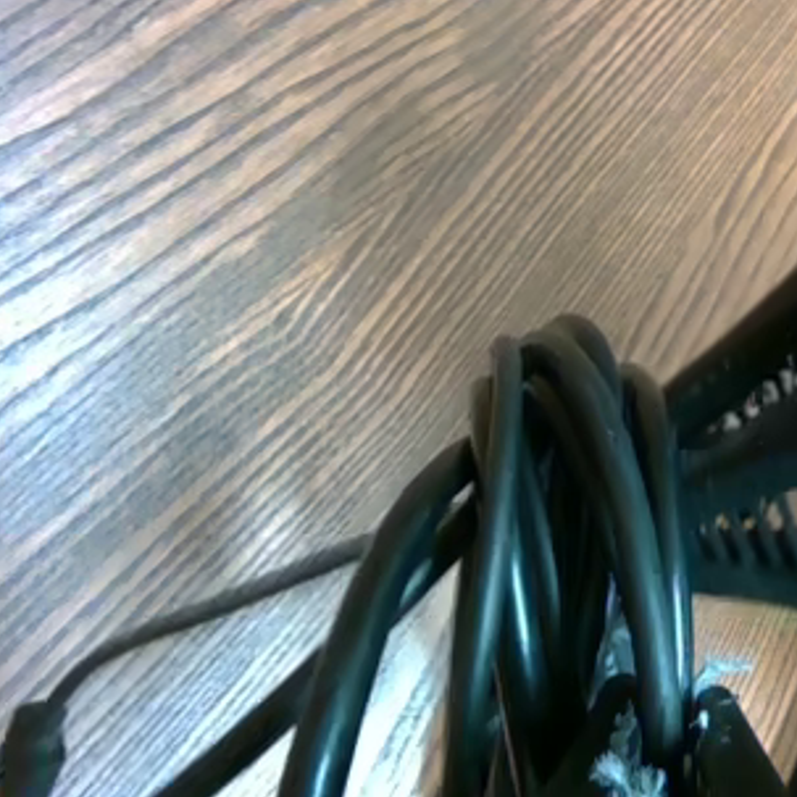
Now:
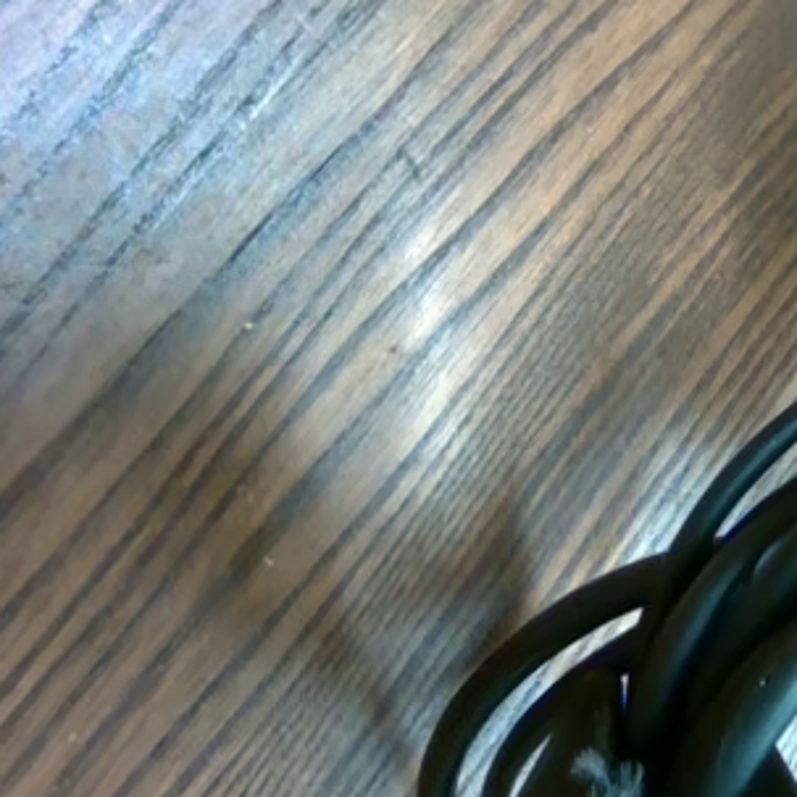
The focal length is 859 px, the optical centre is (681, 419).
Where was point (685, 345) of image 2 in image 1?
[104, 544]
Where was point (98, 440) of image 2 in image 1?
out of view
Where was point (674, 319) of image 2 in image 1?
[94, 523]
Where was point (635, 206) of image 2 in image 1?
[58, 430]
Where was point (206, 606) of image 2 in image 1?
out of view
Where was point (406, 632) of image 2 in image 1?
out of view
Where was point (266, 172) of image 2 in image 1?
out of view
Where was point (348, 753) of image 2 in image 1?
out of view
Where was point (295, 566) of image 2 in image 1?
out of view
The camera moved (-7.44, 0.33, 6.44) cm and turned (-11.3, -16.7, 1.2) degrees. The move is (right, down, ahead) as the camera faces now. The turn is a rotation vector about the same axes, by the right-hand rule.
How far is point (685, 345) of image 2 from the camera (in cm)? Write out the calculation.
In image 1: (104, 544)
Lens distortion: small
With the camera's turn undone = (104, 544) rotated by (11.3, 16.7, -1.2) degrees = (420, 375)
Disparity in x = 420 − 685 = -265 px
Pixels from centre = 420 − 681 = -261 px
Depth = (focal length × move right − pixels from centre × move ahead) / disparity = (859 × (-7.44) − (-261) × 6.44) / (-265) = (-6390.96 − (-1680.84)) / (-265) = -4710.12 / (-265) = 17.8 cm
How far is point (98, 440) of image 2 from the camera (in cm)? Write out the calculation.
In image 1: out of view, so can't triangulate
Estimated depth ≈ 12.6 cm
